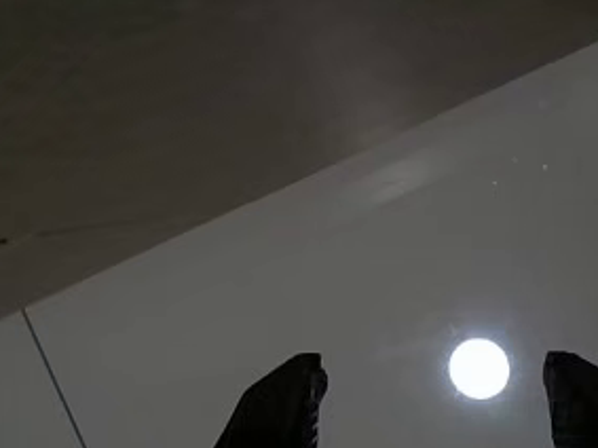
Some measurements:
The spot at pixel (85, 282) — depth, in cm?
73.6 centimetres
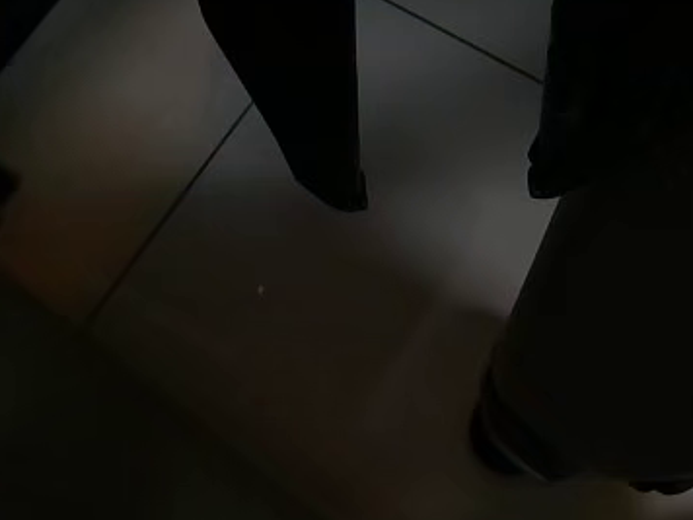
The spot at pixel (390, 36) — depth, in cm?
68.4 centimetres
